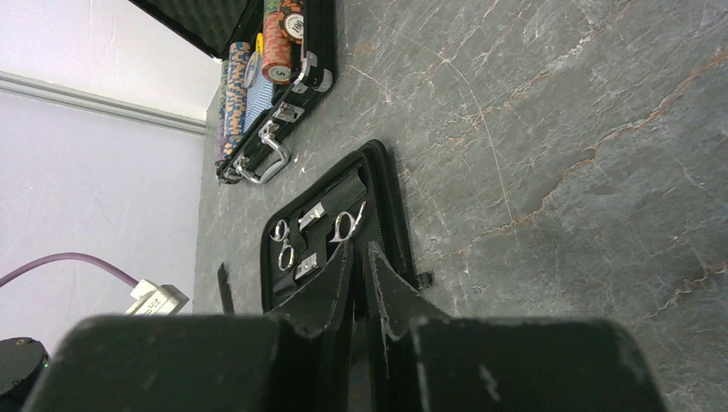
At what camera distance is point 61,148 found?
2.528 ft

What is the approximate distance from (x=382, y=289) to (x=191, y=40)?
631 mm

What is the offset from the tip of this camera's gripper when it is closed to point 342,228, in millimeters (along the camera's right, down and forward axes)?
(-14, -1, 135)

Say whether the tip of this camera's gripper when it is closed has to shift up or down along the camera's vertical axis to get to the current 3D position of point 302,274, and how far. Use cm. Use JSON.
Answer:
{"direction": "down", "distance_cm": 4.2}

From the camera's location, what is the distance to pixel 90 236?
29.84 inches

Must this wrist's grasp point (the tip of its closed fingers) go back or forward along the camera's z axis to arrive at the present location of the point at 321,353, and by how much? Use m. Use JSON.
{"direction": "back", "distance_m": 0.104}

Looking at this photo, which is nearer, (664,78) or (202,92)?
(664,78)

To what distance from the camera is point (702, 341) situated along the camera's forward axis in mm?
118

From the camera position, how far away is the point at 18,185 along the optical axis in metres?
0.716

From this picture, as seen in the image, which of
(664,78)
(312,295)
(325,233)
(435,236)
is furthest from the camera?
(325,233)

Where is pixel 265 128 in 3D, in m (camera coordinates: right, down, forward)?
(-0.104, -0.085, 0.398)

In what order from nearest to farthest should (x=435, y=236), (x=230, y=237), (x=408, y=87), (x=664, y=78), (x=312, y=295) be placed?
(x=312, y=295) < (x=664, y=78) < (x=435, y=236) < (x=408, y=87) < (x=230, y=237)

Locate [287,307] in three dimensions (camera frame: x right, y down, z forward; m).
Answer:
(-0.016, 0.022, 0.081)

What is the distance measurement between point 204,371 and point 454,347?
2.1 cm

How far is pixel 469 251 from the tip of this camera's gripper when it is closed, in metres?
0.076

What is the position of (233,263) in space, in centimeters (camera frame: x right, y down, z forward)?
(-19.0, 8.2, 54.8)

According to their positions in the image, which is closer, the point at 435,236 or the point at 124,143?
the point at 435,236

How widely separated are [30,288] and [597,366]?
3.030ft

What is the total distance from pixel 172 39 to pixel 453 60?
65.8 cm

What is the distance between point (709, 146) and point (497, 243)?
87mm

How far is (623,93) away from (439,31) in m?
0.128

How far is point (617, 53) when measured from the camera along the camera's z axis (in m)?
0.149

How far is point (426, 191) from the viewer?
0.759 ft

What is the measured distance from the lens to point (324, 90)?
34.9 cm

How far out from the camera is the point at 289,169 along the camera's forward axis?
419 mm

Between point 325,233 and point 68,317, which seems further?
point 68,317

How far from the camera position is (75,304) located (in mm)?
715
